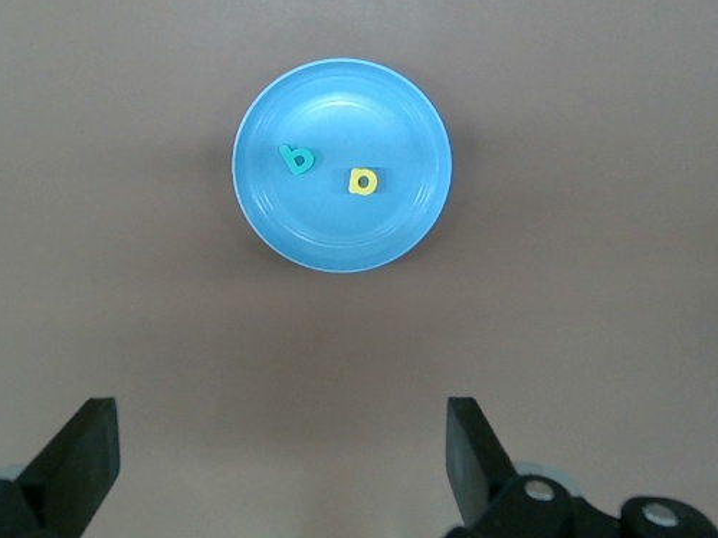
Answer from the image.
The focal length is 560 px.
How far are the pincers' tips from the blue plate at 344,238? 37.5cm
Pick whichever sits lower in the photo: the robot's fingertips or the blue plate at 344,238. the robot's fingertips
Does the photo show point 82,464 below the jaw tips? yes
